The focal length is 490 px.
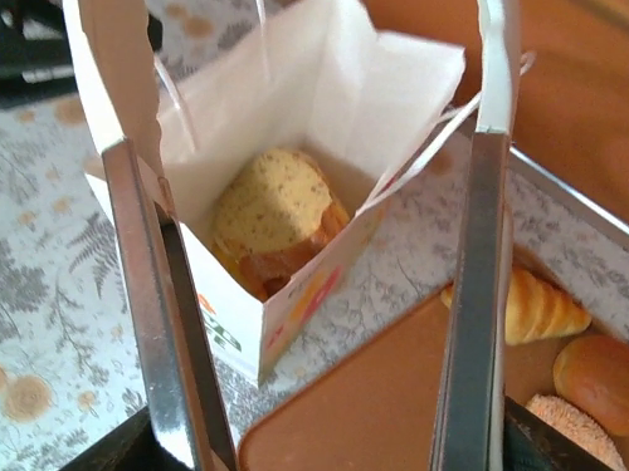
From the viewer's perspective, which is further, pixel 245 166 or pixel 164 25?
pixel 164 25

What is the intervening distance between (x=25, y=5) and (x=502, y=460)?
0.301 metres

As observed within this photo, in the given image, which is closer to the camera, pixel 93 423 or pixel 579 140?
pixel 93 423

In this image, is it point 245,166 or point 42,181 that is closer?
point 245,166

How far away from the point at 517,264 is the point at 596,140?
17.5cm

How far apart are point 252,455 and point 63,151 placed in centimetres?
38.7

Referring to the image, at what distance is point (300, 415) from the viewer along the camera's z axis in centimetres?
44.3

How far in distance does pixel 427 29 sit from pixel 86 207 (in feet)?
1.489

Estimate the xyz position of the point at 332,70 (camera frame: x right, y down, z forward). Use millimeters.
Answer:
(13, -117, 355)

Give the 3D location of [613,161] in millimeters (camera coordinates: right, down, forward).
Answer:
(343, -85, 560)

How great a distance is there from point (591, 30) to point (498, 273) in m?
0.520

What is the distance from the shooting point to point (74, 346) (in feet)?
1.498

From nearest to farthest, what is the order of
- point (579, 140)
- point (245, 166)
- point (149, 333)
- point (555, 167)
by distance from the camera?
1. point (149, 333)
2. point (245, 166)
3. point (579, 140)
4. point (555, 167)

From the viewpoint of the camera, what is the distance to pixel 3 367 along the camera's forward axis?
0.442 metres

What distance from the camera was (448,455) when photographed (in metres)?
0.072

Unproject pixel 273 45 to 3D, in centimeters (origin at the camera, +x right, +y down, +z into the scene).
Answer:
(-2.6, -11.9, 31.3)

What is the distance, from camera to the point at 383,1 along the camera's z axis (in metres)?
0.630

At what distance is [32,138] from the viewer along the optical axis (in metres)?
0.554

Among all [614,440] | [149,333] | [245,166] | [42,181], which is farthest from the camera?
[42,181]

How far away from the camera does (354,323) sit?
49.3cm

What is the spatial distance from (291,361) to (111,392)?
0.549 feet

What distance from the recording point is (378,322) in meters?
0.496

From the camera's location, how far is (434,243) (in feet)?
1.784
